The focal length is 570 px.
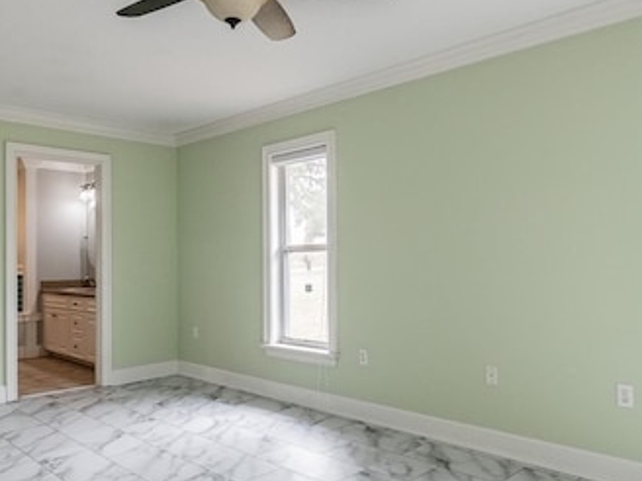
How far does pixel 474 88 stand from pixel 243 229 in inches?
95.6

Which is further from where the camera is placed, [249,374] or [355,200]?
[249,374]

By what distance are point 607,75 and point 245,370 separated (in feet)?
11.9

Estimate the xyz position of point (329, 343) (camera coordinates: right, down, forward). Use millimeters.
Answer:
(62, 808, 4416)

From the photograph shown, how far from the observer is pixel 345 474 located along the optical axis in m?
3.11

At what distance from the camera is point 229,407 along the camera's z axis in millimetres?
4508

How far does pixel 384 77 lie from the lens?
4.07 metres

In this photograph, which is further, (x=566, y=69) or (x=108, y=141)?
(x=108, y=141)

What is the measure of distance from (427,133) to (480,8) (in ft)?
3.08

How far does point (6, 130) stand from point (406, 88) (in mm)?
3323

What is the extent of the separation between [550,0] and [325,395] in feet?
10.0

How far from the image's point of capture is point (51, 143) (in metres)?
4.98

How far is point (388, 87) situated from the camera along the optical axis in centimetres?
410

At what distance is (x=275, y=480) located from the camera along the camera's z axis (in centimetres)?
302

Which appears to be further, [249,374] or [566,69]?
[249,374]

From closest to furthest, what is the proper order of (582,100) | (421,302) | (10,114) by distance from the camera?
(582,100), (421,302), (10,114)

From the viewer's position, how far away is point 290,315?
4945 millimetres

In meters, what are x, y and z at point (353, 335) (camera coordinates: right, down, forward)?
(0.24, 0.72, 4.28)

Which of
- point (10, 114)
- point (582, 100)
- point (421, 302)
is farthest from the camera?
point (10, 114)

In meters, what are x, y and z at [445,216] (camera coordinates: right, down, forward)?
(0.80, -0.15, 3.76)

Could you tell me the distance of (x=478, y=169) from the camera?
3.61 metres

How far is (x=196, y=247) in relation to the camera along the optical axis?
568 centimetres

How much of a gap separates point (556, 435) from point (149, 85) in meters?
3.57
